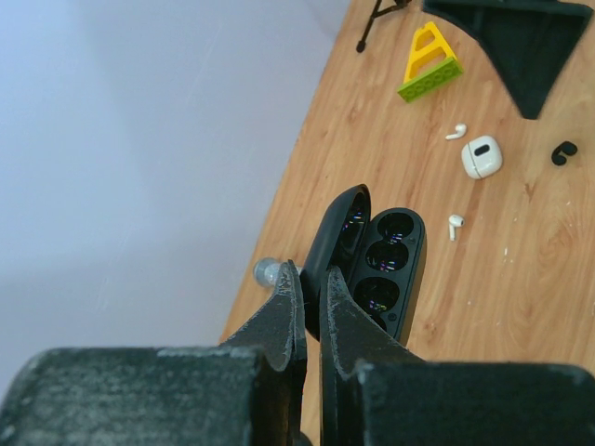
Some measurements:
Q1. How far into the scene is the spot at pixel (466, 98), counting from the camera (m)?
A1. The spot at pixel (466, 98) has a depth from the camera of 0.554 m.

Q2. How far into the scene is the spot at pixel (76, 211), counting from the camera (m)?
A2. The spot at pixel (76, 211) has a depth from the camera of 0.627 m.

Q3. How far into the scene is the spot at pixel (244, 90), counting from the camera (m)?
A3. The spot at pixel (244, 90) has a depth from the camera of 0.776 m.

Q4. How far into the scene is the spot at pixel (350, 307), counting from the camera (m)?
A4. The spot at pixel (350, 307) has a depth from the camera of 0.102 m.

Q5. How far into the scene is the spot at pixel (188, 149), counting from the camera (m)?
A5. The spot at pixel (188, 149) has a depth from the camera of 0.721 m.

